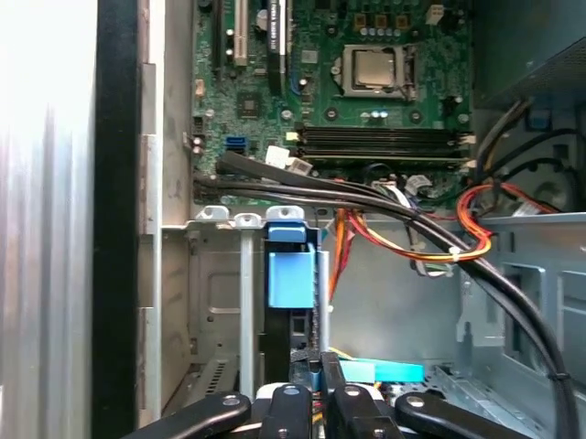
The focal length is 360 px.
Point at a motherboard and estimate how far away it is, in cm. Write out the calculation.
Pixel: (332, 89)
Edge pixels: (193, 98), (469, 98)
Size in the image = 469 - 193 = 276 px
True size ≈ 24.4 cm
Distance from the camera = focal length * true size / size in the image = 360 * 24.4 / 276 = 31.8 cm
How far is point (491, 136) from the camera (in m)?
0.315
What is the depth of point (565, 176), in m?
0.332
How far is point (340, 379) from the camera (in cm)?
12.8
